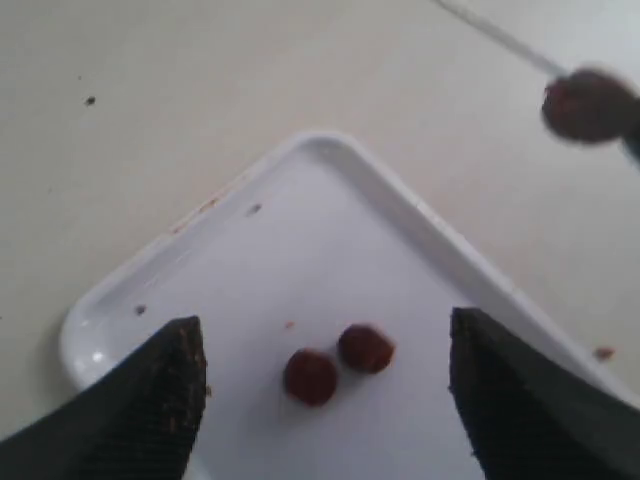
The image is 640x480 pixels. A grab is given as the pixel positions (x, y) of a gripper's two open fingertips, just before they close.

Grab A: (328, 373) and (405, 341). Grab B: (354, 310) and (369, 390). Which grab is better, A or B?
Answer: B

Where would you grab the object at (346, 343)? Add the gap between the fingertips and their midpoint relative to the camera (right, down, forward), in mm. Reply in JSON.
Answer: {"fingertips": [[360, 297], [370, 403]], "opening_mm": 52, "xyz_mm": [24, 67, 253]}

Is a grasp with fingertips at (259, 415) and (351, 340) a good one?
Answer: No

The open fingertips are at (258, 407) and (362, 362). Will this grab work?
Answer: No

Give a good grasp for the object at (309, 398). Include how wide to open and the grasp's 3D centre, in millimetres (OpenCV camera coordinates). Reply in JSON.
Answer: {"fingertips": [[292, 329], [327, 426]], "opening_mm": 49, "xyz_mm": [-4, 79, 245]}

